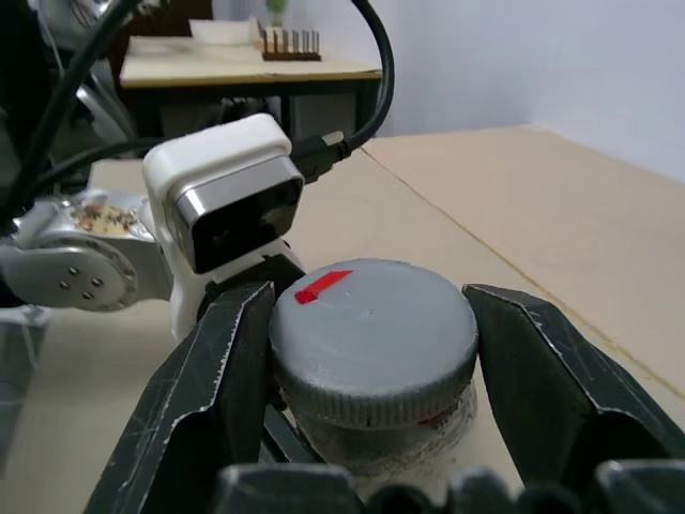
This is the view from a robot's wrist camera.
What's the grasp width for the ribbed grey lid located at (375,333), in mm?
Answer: Roughly 43 mm
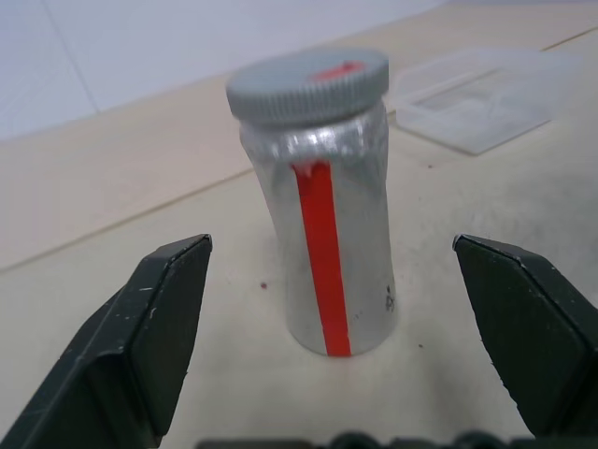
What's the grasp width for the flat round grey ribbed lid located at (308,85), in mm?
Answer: Roughly 19 mm
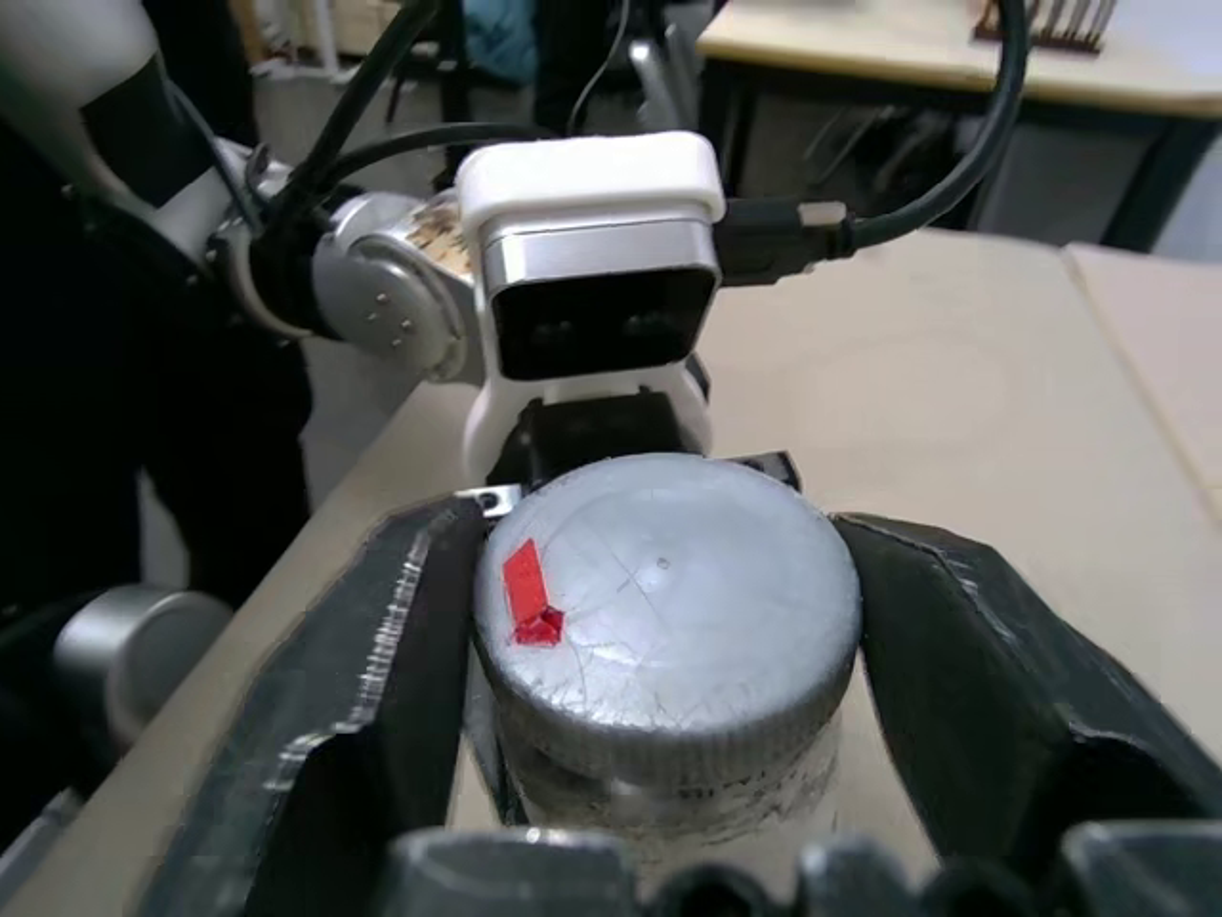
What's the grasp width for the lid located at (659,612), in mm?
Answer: Roughly 45 mm
